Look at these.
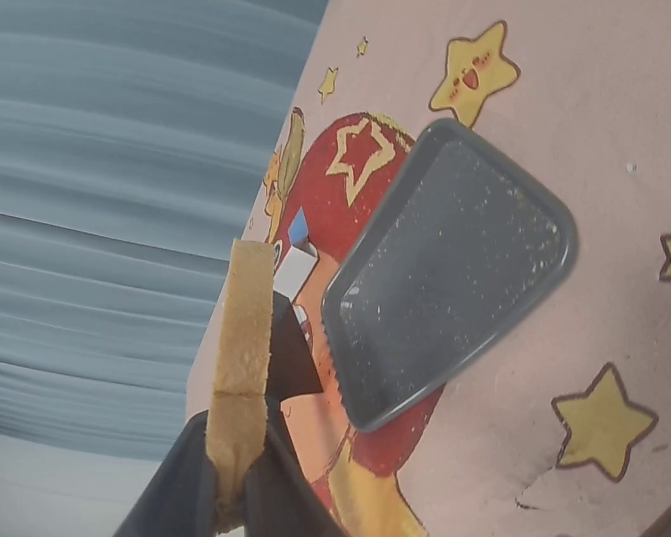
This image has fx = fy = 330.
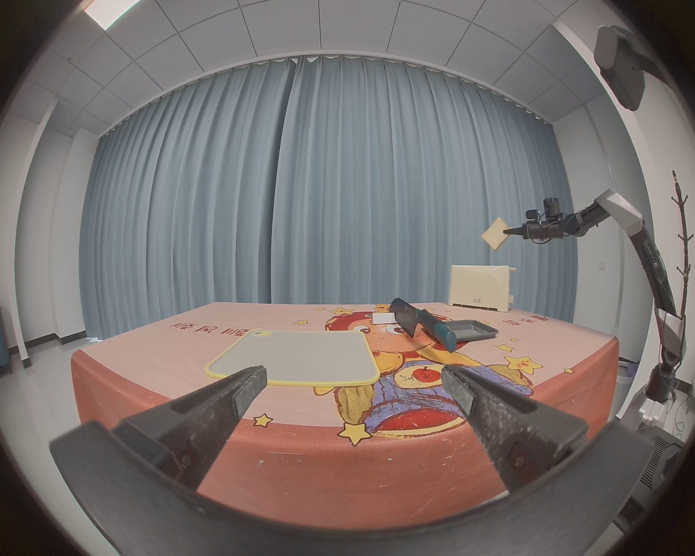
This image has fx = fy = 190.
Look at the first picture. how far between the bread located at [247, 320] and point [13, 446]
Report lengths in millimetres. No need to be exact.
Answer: 4110 millimeters
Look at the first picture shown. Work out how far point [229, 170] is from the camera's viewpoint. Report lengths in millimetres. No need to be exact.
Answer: 980 millimeters
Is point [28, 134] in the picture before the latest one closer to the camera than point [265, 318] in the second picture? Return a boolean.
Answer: False
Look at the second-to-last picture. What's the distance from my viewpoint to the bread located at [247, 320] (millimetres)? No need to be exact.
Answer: 80 millimeters
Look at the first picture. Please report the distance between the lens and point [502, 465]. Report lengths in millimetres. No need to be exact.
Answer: 122 millimeters
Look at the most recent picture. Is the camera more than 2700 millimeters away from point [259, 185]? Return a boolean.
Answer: False
